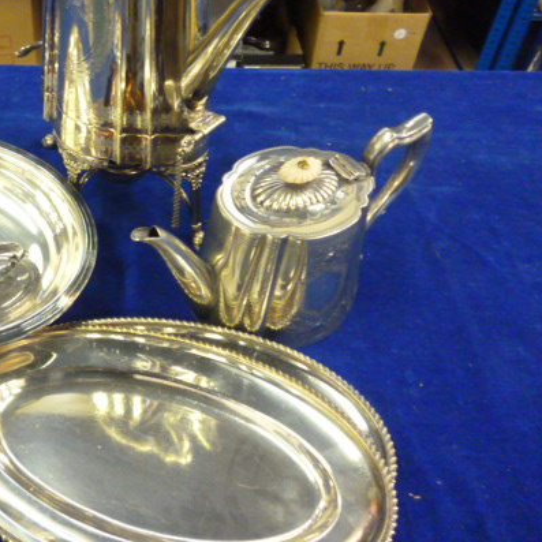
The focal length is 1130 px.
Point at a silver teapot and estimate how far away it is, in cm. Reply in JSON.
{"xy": [291, 236], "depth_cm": 77.9}
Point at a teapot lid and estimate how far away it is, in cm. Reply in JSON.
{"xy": [296, 190], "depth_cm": 78.9}
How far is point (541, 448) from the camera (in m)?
0.801
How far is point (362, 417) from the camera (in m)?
0.790
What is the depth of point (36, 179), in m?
0.922
